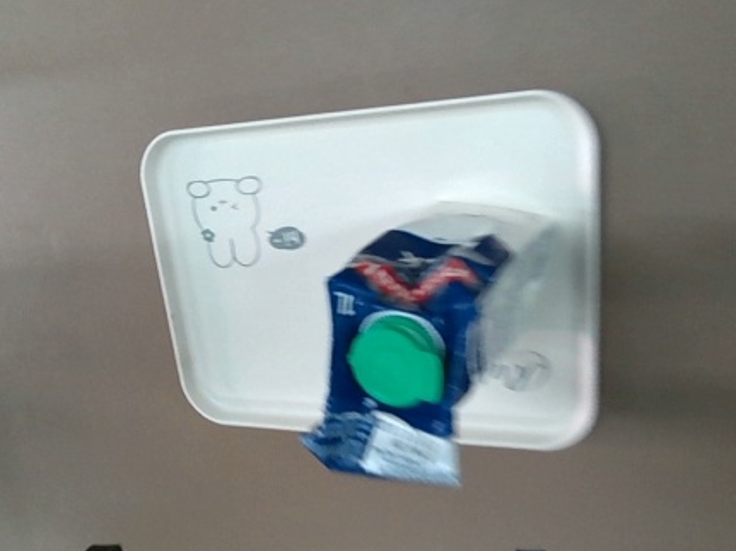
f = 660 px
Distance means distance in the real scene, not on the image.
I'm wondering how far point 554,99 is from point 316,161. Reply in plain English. The real-world distance between point 316,161 and point 554,99 is approximately 15.3 centimeters.
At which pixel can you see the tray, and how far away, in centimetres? 316,205, 44.6 centimeters
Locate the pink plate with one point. I can't see the pink plate here.
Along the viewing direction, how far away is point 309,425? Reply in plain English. Point 309,425 is at a depth of 48.9 centimeters.
